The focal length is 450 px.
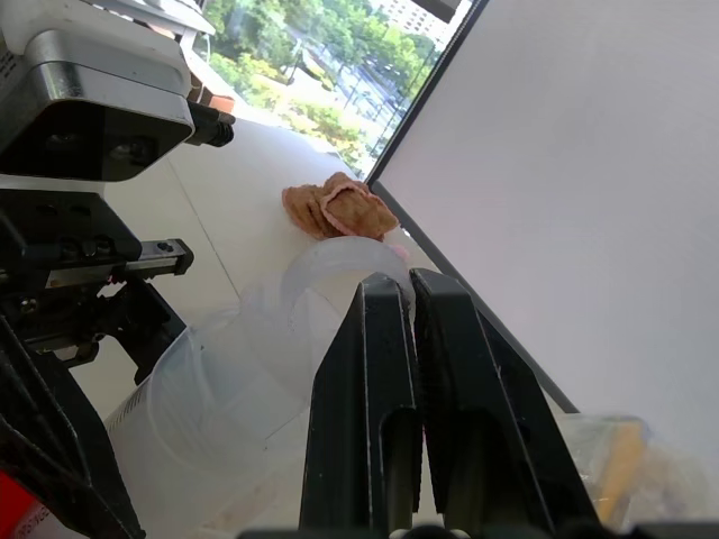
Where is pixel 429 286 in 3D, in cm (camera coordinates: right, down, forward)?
(1.4, 0.3, 8.2)

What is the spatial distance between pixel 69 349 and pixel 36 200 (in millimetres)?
58

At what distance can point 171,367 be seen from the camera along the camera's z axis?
12.9 cm

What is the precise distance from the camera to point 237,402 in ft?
0.406

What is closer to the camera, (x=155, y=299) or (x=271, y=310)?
(x=271, y=310)

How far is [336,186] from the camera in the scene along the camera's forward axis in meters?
0.572

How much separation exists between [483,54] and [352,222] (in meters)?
0.479

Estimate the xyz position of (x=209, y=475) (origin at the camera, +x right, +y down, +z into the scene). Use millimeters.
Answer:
(-42, 59, 130)

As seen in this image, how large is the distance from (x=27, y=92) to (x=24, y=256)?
4.2 centimetres

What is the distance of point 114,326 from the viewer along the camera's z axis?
166 millimetres

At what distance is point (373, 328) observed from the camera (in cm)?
7.0

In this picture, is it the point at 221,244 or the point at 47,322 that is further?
the point at 221,244

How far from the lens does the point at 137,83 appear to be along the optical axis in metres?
0.114

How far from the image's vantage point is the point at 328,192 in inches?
22.87

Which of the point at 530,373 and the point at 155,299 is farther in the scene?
the point at 155,299

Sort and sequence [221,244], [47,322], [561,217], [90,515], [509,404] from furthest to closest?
[561,217] > [221,244] > [47,322] > [90,515] > [509,404]

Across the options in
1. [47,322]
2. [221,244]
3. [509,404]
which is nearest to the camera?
[509,404]

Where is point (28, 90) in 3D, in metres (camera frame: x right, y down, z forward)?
(-0.073, -0.041, 0.100)

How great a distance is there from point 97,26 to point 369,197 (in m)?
0.510

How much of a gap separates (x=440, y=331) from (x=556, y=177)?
74.6 cm

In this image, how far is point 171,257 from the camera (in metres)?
0.173

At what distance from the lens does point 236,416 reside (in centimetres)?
12.4

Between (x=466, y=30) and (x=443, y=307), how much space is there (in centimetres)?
91.2
